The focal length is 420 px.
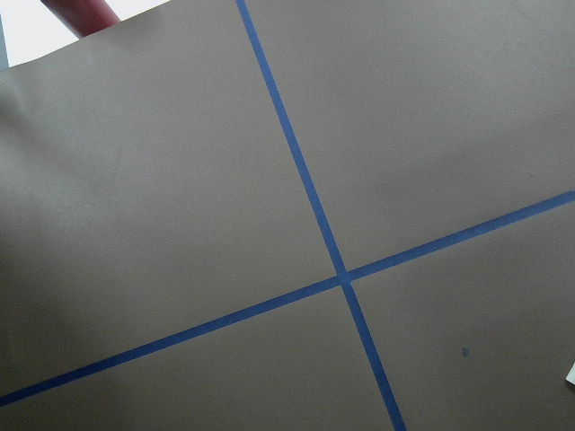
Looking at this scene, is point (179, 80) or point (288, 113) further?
point (179, 80)

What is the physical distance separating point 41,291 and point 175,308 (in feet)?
0.52

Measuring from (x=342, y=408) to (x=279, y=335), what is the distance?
3.45 inches

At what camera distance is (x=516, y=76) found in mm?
432

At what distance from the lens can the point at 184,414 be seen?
1.338 feet

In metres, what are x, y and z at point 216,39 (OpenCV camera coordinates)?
(-0.086, -0.214, 0.500)

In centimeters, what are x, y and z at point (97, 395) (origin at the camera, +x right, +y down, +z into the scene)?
(-19.4, 18.2, 42.6)

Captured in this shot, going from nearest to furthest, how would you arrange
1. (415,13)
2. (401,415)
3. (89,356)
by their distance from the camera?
1. (401,415)
2. (89,356)
3. (415,13)

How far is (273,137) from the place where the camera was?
1.507 ft

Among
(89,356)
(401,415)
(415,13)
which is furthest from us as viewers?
(415,13)

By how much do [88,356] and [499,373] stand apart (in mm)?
402

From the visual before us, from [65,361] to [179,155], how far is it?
0.25 metres

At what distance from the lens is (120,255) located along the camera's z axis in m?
0.46

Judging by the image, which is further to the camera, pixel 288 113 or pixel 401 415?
pixel 288 113

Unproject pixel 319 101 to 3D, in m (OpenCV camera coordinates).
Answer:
(0.035, -0.129, 0.461)

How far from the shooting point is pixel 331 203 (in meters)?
0.43

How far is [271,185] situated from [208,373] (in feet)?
0.66

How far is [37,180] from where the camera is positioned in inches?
19.48

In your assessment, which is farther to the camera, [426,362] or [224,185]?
[224,185]

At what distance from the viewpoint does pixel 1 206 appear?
0.49m

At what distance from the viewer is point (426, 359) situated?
15.13 inches

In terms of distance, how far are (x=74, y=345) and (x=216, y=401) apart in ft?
0.55

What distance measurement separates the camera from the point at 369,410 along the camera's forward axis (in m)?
0.38
